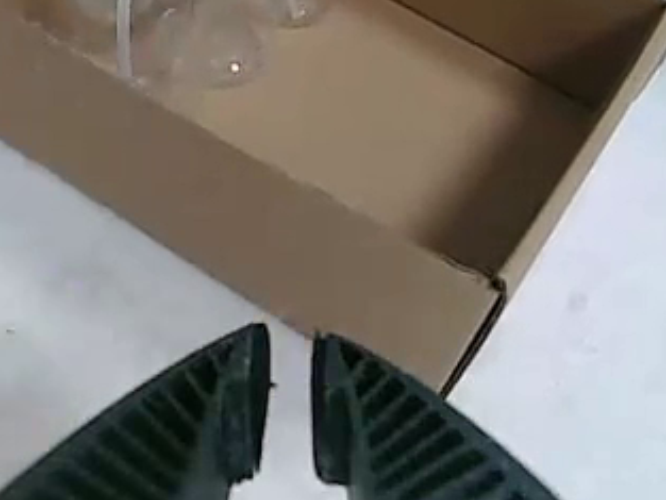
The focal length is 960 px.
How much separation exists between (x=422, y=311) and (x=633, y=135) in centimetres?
17.5

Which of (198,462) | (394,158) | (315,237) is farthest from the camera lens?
(394,158)

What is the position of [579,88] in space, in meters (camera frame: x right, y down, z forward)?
(0.088, -0.058, 0.342)

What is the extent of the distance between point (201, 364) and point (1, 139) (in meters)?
0.165

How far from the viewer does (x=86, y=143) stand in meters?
0.252

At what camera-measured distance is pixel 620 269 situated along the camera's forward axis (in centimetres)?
30.9

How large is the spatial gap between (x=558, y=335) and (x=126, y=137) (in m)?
0.136

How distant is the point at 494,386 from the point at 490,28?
0.147 meters

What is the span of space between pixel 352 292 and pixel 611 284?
10.9cm

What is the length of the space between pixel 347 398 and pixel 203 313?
13.2cm

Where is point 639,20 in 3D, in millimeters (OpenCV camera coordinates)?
(101, -76, 315)

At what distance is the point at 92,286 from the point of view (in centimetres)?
24.6

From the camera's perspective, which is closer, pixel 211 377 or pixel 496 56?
pixel 211 377

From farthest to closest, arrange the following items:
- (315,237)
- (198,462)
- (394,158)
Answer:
(394,158) > (315,237) > (198,462)

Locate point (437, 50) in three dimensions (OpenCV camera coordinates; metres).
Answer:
(0.039, -0.075, 0.356)

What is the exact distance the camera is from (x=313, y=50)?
0.337 metres

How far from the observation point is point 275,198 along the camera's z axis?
0.228 m

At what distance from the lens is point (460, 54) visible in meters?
0.357

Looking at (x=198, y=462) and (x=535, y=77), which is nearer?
(x=198, y=462)

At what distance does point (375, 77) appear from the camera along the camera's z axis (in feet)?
1.103

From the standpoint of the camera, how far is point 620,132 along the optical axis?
0.359 m

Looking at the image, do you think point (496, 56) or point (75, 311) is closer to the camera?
point (75, 311)

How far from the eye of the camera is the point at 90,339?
0.236 metres
